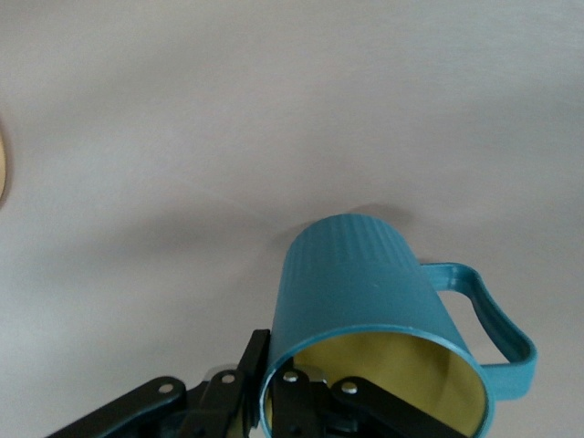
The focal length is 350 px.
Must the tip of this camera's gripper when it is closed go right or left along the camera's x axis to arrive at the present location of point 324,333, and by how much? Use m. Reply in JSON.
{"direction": "right", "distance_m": 0.021}

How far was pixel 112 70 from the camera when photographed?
233mm

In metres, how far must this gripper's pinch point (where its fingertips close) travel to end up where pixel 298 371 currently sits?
0.046

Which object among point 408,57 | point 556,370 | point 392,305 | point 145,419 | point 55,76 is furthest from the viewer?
point 55,76

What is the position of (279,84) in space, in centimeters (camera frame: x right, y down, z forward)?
(-0.9, -8.3, 21.6)

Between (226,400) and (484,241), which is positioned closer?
(226,400)

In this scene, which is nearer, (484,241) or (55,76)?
(484,241)

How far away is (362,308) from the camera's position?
121 millimetres

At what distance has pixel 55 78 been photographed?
0.243 m

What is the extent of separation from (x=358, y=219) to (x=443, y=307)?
0.072 meters

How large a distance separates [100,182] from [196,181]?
0.249 feet

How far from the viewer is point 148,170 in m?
0.247

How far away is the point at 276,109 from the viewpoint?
22.0 centimetres

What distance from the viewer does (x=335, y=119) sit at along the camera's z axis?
0.214m

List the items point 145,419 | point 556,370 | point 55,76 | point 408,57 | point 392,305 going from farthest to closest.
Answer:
point 55,76, point 556,370, point 408,57, point 392,305, point 145,419

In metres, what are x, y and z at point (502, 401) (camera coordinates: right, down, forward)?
(0.140, 0.122, 0.235)

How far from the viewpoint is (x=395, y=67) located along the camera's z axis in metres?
0.200

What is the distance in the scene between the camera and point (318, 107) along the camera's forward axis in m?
0.215

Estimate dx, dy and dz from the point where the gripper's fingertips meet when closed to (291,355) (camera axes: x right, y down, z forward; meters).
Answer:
(0.010, -0.014, -0.044)

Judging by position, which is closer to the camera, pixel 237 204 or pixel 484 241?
pixel 484 241

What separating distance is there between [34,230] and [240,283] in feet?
0.581

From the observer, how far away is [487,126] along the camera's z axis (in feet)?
0.651

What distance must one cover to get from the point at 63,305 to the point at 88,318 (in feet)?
0.083

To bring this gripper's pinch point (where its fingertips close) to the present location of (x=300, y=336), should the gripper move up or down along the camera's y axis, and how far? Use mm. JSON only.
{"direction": "up", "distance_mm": 21}

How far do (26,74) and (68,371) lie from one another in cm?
25.0

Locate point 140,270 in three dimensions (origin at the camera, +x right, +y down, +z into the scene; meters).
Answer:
(-0.119, 0.039, 0.271)

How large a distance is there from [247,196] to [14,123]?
186mm
